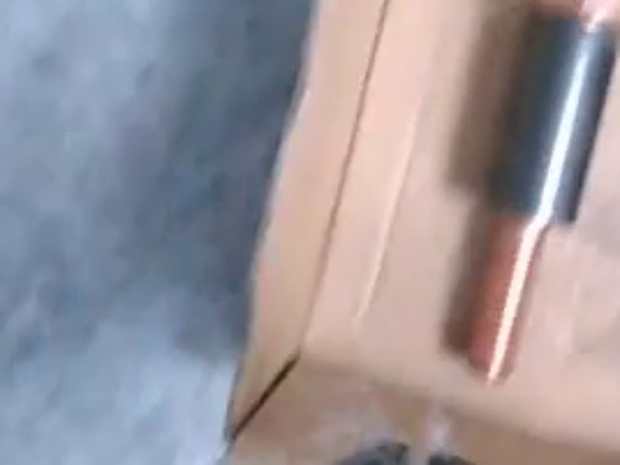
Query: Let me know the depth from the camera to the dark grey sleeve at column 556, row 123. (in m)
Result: 0.177 m
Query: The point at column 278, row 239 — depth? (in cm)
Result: 16.2 cm
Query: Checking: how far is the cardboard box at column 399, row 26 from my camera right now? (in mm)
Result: 196 mm
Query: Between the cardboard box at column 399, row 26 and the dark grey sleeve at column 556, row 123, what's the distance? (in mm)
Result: 37 mm
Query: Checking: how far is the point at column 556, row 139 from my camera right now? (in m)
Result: 0.177 m
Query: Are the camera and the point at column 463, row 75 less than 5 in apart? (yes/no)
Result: no
